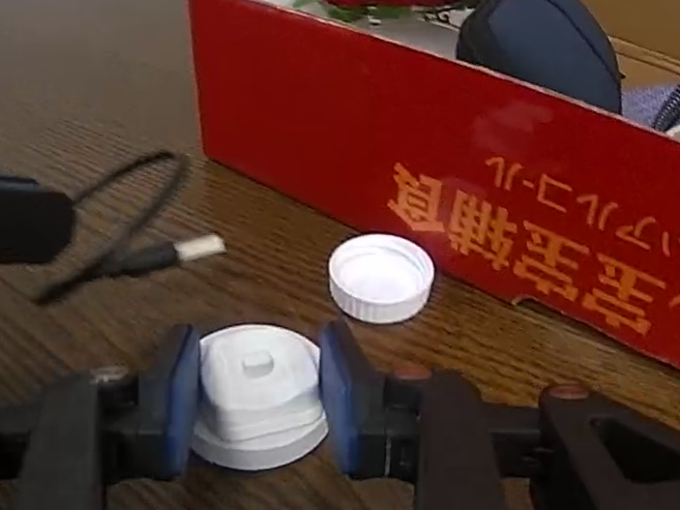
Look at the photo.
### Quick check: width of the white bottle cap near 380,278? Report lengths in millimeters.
~30 millimeters

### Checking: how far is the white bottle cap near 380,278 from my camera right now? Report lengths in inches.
~8.0 inches

